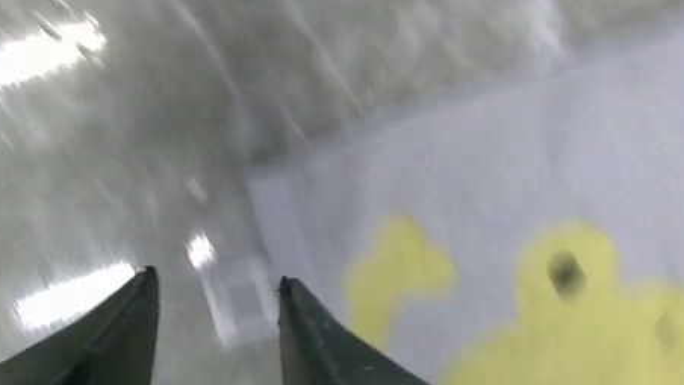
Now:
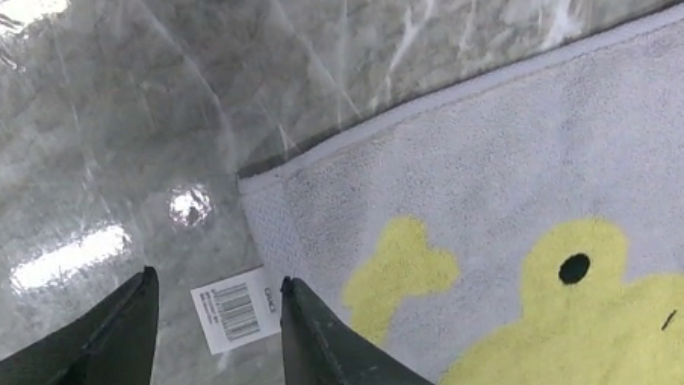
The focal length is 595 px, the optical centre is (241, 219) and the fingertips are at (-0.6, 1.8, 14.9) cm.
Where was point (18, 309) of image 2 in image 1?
[39, 269]
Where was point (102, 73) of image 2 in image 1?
[134, 54]
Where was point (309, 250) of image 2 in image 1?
[310, 240]
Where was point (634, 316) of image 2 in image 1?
[625, 319]
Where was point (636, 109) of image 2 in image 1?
[619, 125]
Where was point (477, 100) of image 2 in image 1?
[468, 108]
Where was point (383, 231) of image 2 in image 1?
[380, 228]
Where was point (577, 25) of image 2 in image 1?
[556, 36]
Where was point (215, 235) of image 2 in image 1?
[224, 216]
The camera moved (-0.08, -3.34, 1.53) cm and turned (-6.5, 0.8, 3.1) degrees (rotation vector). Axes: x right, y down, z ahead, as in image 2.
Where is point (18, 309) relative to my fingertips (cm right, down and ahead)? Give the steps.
In image 1: (39, 269)
Lens distortion: small
Without the rotation = (39, 269) rotated by (6.5, -0.8, -3.1) degrees = (32, 213)
Parallax in y = 213 - 309 = -96 px
Pixels from centre = 213 - 219 = -6 px
Depth = (focal length · move down - pixels from centre · move ahead) / parallax = (595 · (-3.34) - (-6) · 1.53) / (-96) = (-1987.3 - (-9.18)) / (-96) = -1978.12 / (-96) = 20.6 cm
Right of the camera = (x - centre x) · depth / focal length = (18 - 241) · 20.6 / 595 = -7.7 cm
Down from the camera = (y - centre y) · depth / focal length = (309 - 219) · 20.6 / 595 = 3.1 cm
Offset = (right, down, depth) - fingertips = (-7.7, 3.1, 20.6) - (-0.6, 1.8, 14.9) = (-7.1, 1.3, 5.7) cm
Between the fingers? no
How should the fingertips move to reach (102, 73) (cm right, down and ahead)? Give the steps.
In image 1: (134, 54)
Lens distortion: small
Without the rotation = (134, 54) rotated by (6.5, -0.8, -3.1) degrees = (110, -15)
Parallax in y = -15 - 73 = -88 px
Pixels from centre = -15 - 219 = -234 px
Depth = (focal length · move down - pixels from centre · move ahead) / parallax = (595 · (-3.34) - (-234) · 1.53) / (-88) = (-1987.3 - (-358.02)) / (-88) = -1629.28 / (-88) = 18.5 cm
Right of the camera = (x - centre x) · depth / focal length = (102 - 241) · 18.5 / 595 = -4.3 cm
Down from the camera = (y - centre y) · depth / focal length = (73 - 219) · 18.5 / 595 = -4.5 cm
Offset = (right, down, depth) - fingertips = (-4.3, -4.5, 18.5) - (-0.6, 1.8, 14.9) = (-3.7, -6.3, 3.6) cm
Between the fingers? no
